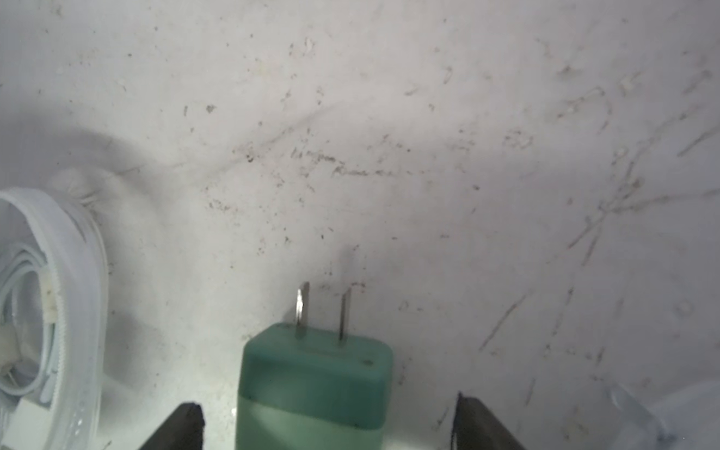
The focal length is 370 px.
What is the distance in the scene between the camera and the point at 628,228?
109mm

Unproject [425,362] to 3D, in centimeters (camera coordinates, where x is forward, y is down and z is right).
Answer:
(11.8, 4.0, 2.0)

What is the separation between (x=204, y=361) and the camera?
131 millimetres

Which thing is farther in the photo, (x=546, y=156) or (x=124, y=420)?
(x=124, y=420)

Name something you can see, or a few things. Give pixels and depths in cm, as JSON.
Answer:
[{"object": "green charger", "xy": [312, 425], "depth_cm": 9.9}]

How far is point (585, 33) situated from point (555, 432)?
4.21 inches

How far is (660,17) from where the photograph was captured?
10.8cm

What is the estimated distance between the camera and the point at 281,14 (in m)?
0.13

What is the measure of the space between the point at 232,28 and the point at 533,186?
0.12m

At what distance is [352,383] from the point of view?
0.322ft

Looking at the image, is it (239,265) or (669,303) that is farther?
(239,265)

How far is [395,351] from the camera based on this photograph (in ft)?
0.39

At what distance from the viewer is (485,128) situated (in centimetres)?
11.5

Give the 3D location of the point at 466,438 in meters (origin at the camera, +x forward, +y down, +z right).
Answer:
(0.095, 0.049, 0.025)

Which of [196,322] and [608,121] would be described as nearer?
[608,121]

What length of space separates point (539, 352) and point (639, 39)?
8.7cm

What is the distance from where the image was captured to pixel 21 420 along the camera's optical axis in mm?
116

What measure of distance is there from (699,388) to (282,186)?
0.417ft
